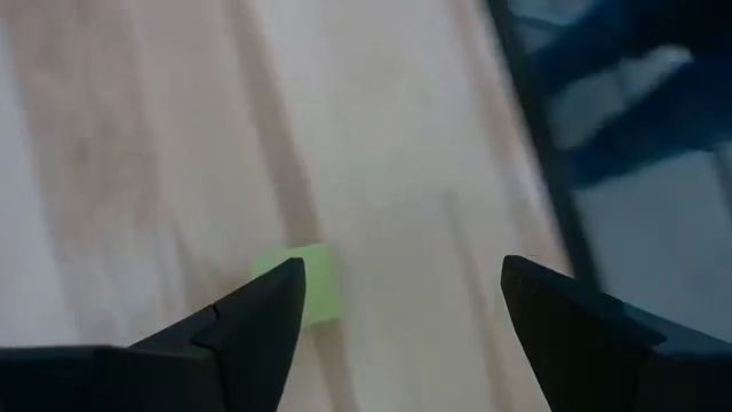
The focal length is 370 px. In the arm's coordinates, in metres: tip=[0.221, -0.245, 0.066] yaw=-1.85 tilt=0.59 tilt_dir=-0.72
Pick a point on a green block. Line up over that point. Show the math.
Green block: pixel (321, 310)
Spot straight below the gripper: (349, 276)
Offset right in the image ≈ -0.017 m
Offset up in the image ≈ -0.014 m
Image right, in the arm's axes = (cos(yaw), sin(yaw)) = (cos(-1.85), sin(-1.85)) = (-0.276, -0.961)
Image up, in the arm's axes = (-sin(yaw), cos(yaw)) = (0.961, -0.276)
Move = offset right × image right + offset up × image up = -0.017 × (-0.276, -0.961) + (-0.014) × (0.961, -0.276) = (-0.009, 0.020) m
Target = tip + move = (0.221, -0.245) + (-0.009, 0.020) = (0.212, -0.225) m
Length of the move = √((-0.009)² + 0.020²) = 0.022 m
Lined up before the move (within 0.02 m)? 0.022 ≥ 0.02, so no
